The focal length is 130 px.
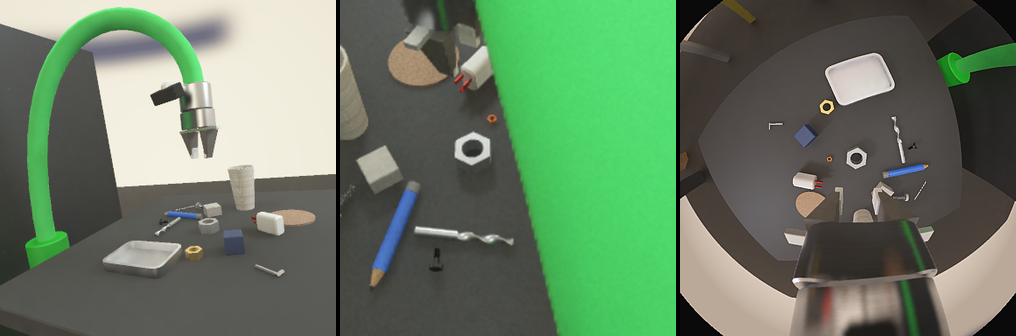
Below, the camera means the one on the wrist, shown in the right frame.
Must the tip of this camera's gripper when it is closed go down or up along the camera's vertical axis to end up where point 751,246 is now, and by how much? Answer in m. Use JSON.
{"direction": "down", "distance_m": 1.463}

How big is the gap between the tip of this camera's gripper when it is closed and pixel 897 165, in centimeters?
18.7

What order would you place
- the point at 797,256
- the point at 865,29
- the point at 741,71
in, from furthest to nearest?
1. the point at 741,71
2. the point at 797,256
3. the point at 865,29

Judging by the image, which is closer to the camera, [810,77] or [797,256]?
[810,77]

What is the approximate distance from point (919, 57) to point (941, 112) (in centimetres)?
14.5

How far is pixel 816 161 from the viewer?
0.280 m

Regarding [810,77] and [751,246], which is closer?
[810,77]

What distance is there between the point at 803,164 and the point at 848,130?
126mm

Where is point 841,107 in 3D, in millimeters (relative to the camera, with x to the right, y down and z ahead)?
(-13, -121, 242)

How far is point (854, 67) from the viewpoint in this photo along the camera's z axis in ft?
0.686

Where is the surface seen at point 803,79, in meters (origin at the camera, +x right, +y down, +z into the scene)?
(-0.093, -0.185, 0.219)

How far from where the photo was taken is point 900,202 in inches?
12.53

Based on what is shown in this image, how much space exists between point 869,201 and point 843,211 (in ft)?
0.242

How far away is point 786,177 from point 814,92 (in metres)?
0.206

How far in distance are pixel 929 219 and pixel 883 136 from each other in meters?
0.319

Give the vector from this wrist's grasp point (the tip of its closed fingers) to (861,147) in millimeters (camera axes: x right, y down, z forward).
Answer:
(18, -69, 141)

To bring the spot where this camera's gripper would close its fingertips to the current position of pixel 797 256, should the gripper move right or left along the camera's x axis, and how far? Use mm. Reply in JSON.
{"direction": "left", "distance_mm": 216}

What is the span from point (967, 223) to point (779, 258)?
276.3cm

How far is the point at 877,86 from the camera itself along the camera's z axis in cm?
22.3

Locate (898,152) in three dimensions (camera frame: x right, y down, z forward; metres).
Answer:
(0.111, -0.034, 0.273)

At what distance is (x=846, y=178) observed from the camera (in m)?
0.294

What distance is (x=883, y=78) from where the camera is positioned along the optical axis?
0.709ft

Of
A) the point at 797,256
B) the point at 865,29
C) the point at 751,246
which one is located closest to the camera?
the point at 865,29

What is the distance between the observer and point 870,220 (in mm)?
283

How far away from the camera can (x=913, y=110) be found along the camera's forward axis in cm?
24.0

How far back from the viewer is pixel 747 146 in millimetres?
265
